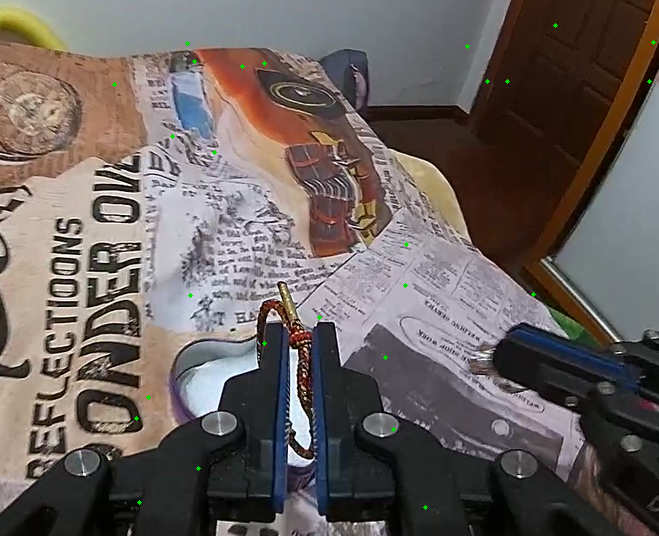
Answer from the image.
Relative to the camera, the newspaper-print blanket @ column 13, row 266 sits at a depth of 9.9 in.
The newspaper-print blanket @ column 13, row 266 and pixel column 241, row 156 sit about 13.2 in from each other.
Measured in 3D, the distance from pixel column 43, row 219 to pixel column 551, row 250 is 53.7 in.
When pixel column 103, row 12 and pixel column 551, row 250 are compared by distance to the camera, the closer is pixel column 103, row 12.
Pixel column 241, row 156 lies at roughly 21.0 in from the camera.
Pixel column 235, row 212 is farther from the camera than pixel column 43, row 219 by 3.5 in.
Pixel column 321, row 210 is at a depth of 16.8 in.
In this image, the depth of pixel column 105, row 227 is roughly 12.2 in.
